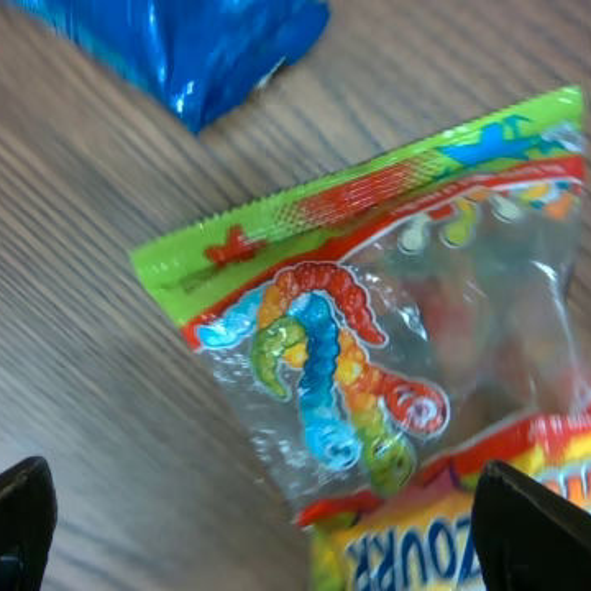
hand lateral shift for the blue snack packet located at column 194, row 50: 0.017 meters to the left
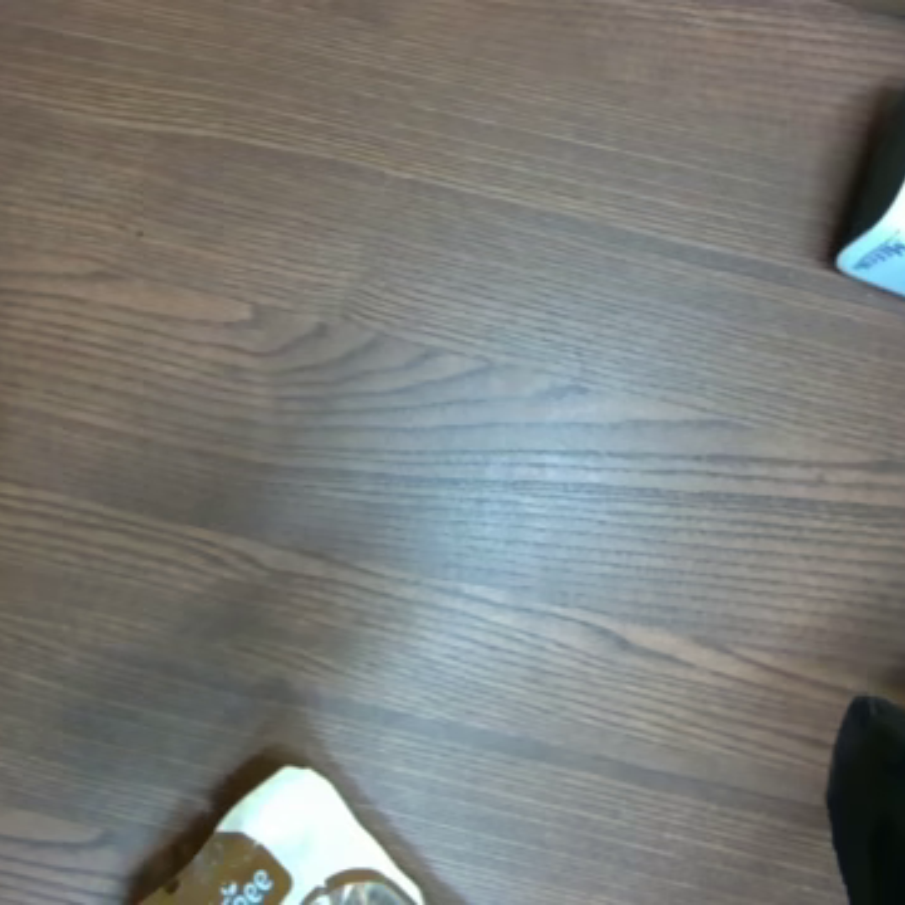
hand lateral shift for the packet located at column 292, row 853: 0.047 meters to the left
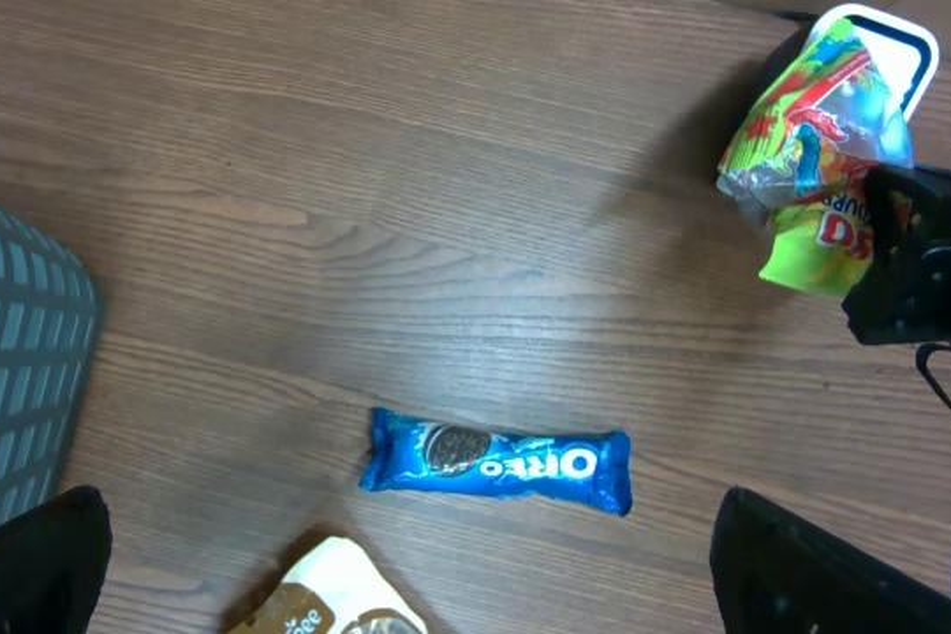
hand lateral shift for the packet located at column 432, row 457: 0.020 meters to the right
